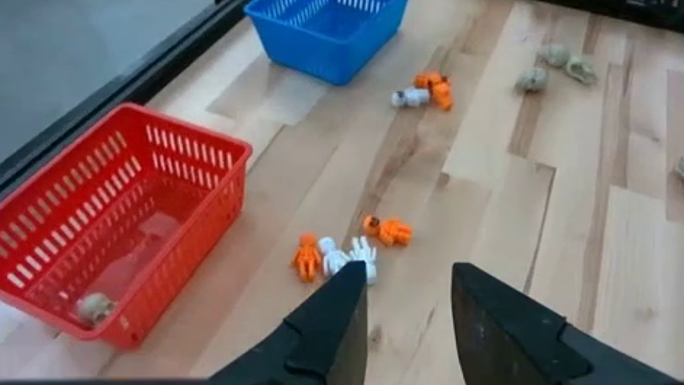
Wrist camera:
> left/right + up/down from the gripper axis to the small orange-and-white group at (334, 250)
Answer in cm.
left: 3.4 centimetres; down: 8.7 centimetres
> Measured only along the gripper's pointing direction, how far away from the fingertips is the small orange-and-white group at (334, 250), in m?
approximately 0.195 metres
